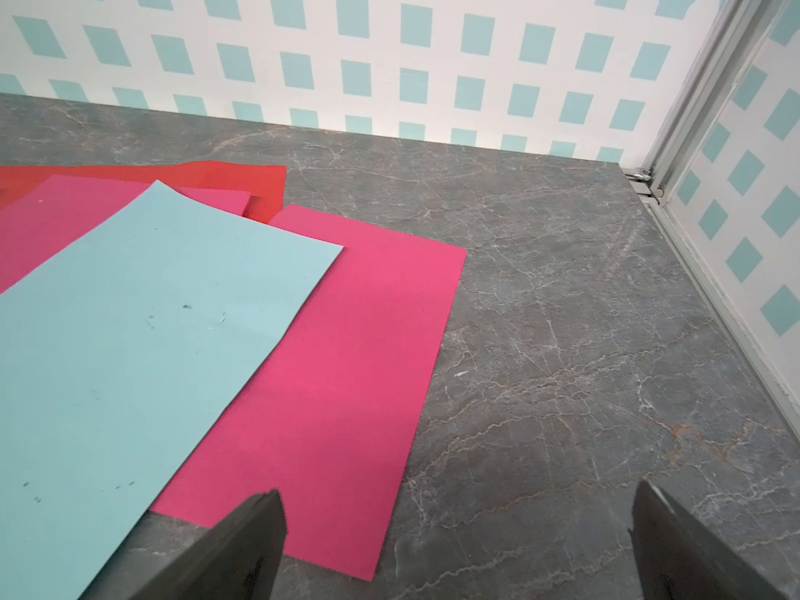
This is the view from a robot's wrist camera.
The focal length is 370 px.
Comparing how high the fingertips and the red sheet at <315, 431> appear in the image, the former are lower.
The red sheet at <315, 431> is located 111 mm from the end effector's fingertips.
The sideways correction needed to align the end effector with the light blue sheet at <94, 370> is 185 mm to the left.
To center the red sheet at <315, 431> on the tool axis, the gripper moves 69 mm to the left and 42 mm down.
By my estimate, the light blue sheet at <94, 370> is 188 mm from the camera.
